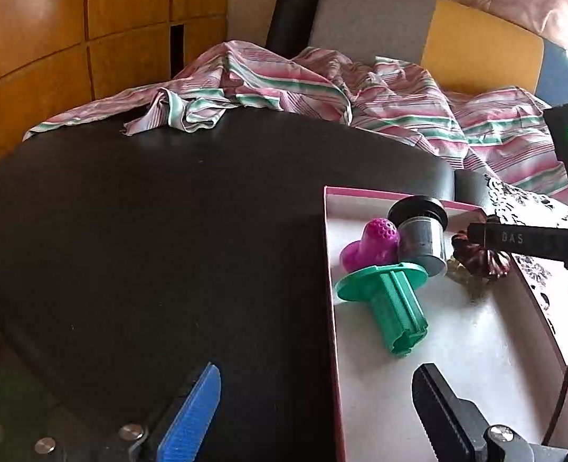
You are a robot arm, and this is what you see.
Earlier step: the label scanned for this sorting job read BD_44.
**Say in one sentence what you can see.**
Several small colourful items are gathered at the far end of an open white box on a dark surface, with a striped cloth behind it.

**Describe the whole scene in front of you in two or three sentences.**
A white box with a pink rim sits on the right of a dark surface, holding a green plastic piece, a bright purple-pink item, a silver container with a black top and a dark brown fluted object. A striped pink, white and green cloth lies crumpled along the far edge. Parts of your gripper show at the bottom and right, and there are wooden panels at the top left.

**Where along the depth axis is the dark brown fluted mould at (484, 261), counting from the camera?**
The dark brown fluted mould at (484, 261) sits about 25.0 cm away.

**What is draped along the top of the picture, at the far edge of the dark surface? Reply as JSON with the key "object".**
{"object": "striped cloth"}

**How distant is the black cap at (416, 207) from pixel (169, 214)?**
I'd say 25.2 cm.

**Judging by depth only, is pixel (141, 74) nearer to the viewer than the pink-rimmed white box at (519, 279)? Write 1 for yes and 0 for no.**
0

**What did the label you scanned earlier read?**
It read BD_44.

